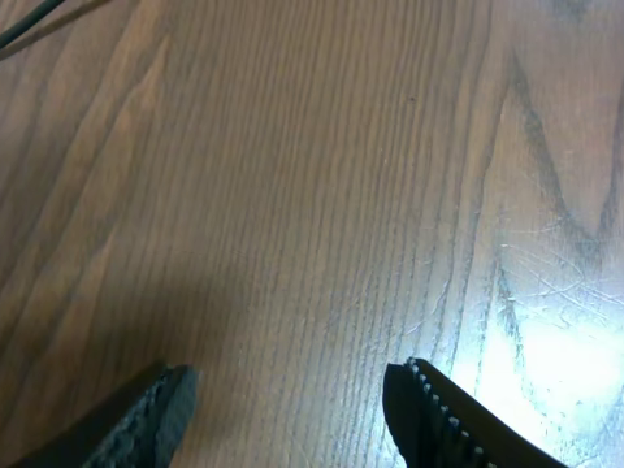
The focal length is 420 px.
Let me know the depth of the surface at column 138, row 402. Report lengths in cm. No need to be exact. -> 7 cm
Estimate depth: the surface at column 211, row 303. Report lengths in cm. No need to be exact. -> 19 cm
Camera-to-surface at column 616, row 447 range in cm? No need to be exact. -> 19 cm
Give the depth of the surface at column 220, row 402 relative to the camera. Report lengths in cm. No need to be exact. -> 18 cm
Distance of the surface at column 482, row 389 from the lens in cm? No need to be exact. -> 19 cm
Has the surface at column 579, row 401 got more than 14 cm of space between it and the camera? -> yep
Range to the surface at column 416, row 160 in cm? No need to be exact. -> 21 cm
Please estimate how far the surface at column 579, row 401 lies from the surface at column 482, row 389. Report lengths in cm. No need to be exact. -> 4 cm
